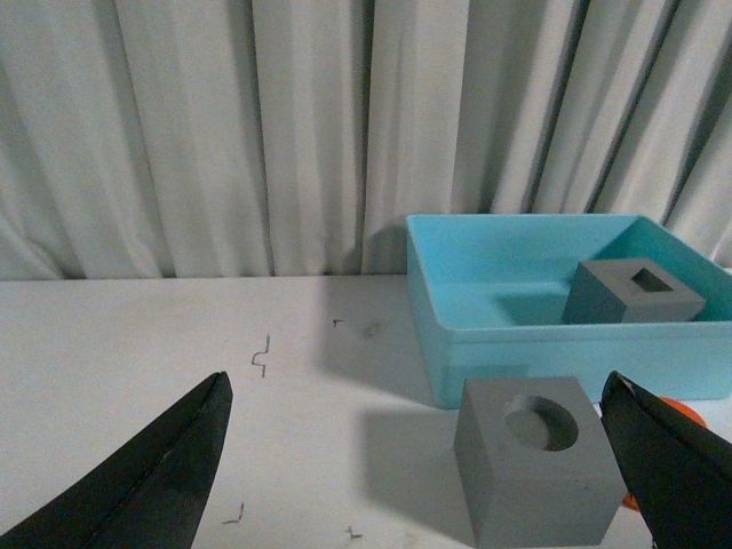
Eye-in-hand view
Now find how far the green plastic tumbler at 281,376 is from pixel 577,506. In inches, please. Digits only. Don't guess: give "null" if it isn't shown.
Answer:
null
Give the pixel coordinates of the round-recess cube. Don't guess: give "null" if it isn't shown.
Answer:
540,469
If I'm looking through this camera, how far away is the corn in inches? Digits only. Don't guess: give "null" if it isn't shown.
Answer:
null
